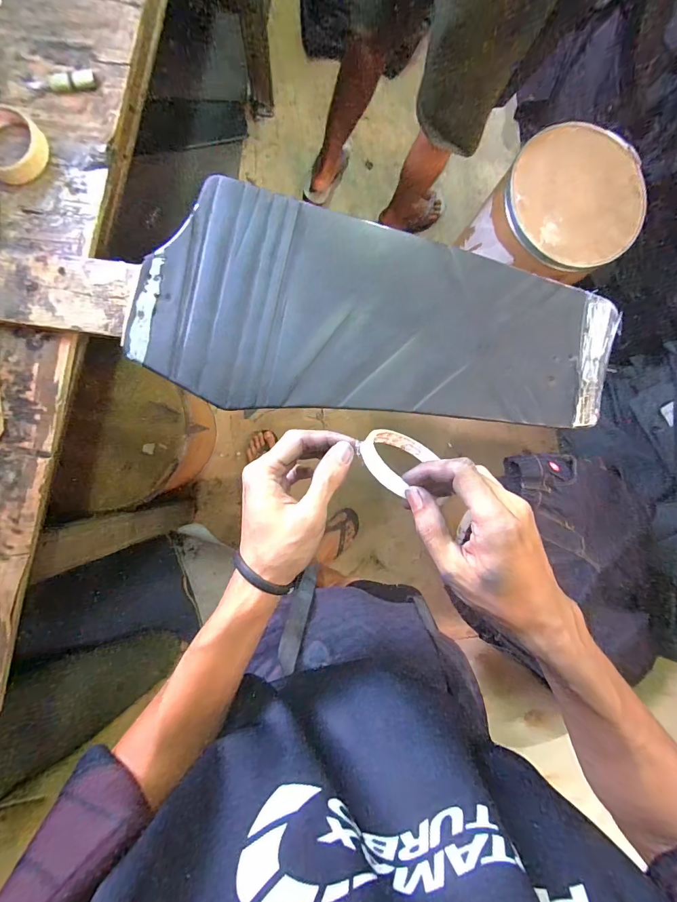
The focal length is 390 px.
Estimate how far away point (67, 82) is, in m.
0.490
